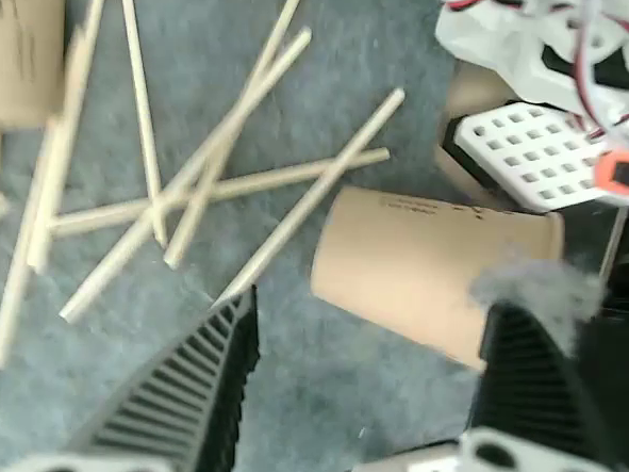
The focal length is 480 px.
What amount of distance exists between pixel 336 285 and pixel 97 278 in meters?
0.13

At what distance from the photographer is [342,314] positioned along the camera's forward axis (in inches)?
9.18

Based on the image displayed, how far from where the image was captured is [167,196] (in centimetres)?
23.2

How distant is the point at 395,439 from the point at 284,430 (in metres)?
0.05

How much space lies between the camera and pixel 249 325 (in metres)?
0.12

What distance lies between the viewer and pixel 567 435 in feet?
0.27

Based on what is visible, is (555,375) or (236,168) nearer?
(555,375)

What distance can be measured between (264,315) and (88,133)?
0.12m

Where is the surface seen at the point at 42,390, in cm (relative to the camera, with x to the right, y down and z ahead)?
(-14.0, 7.9, 24.5)

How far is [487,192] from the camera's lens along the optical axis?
0.22 metres

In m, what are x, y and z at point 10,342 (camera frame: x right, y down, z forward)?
(-0.156, 0.055, 0.244)

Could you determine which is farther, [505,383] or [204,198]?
[204,198]

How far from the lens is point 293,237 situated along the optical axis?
23.1 centimetres

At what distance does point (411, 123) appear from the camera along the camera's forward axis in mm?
223

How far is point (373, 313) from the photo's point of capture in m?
0.18

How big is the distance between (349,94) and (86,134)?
0.418 feet

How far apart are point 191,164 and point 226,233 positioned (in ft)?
0.12

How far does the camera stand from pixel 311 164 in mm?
227

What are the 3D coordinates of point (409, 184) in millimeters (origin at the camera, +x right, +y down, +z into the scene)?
(44, -24, 226)

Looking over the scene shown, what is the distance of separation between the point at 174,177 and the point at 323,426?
0.14 metres

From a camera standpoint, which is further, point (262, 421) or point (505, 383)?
point (262, 421)
